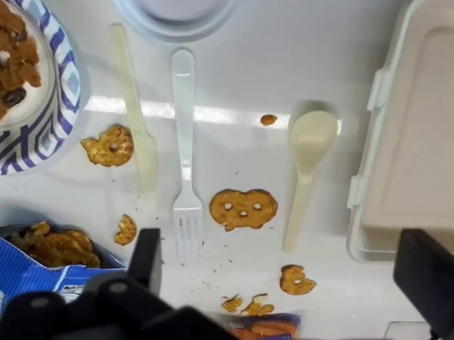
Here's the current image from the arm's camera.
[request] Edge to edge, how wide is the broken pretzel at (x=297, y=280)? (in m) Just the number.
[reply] 0.033
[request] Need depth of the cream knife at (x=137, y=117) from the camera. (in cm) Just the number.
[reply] 35.0
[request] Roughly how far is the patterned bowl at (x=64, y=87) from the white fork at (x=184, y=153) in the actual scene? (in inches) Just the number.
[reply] 4.3
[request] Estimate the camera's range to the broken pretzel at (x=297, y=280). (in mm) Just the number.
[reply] 442
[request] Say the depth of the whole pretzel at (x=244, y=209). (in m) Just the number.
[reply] 0.397
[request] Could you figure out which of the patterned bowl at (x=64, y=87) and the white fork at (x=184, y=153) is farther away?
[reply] white fork
